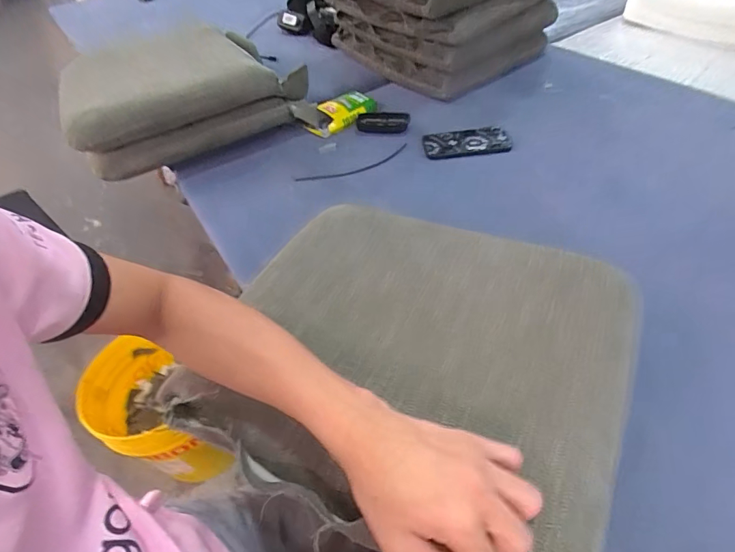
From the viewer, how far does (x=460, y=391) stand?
0.395m

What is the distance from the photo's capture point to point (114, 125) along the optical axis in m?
0.727

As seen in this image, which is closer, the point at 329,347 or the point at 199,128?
the point at 329,347

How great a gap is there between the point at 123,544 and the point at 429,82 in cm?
94.2

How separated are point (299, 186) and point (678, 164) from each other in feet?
2.154

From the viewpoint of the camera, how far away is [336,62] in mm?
1141

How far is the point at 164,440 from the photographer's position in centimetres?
90.9

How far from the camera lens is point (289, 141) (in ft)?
2.785

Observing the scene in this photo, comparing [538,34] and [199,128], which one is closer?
[199,128]

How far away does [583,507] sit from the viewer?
321mm

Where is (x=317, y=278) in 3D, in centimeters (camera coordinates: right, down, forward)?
(-6.2, 0.3, 52.1)

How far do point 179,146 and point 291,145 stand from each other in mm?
209

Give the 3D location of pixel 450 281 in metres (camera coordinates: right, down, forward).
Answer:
(0.098, 0.006, 0.495)

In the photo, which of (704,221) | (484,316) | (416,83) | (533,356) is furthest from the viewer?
(416,83)

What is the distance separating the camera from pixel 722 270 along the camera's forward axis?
0.579 m

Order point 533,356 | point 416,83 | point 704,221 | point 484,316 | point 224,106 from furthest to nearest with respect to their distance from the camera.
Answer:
1. point 416,83
2. point 224,106
3. point 704,221
4. point 484,316
5. point 533,356

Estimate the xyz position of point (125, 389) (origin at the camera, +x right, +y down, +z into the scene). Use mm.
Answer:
(-629, 296, 1094)

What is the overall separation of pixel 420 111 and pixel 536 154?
0.298 metres

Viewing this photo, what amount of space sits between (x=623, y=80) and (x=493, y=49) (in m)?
0.300

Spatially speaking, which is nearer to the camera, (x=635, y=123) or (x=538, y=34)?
(x=635, y=123)

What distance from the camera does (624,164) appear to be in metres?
0.724

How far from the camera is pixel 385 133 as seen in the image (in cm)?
84.3

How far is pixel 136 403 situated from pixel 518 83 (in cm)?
124.0
